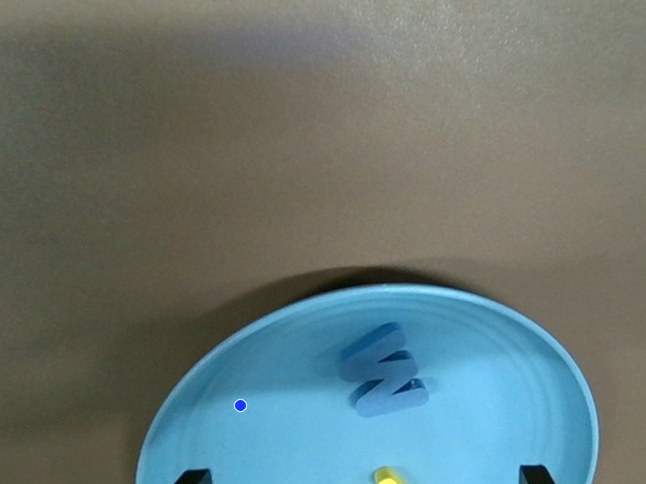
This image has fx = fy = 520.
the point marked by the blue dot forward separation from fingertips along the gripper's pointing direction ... 0.051 metres
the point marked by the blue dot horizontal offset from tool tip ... left: 0.055 metres
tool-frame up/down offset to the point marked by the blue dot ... up: 0.004 metres
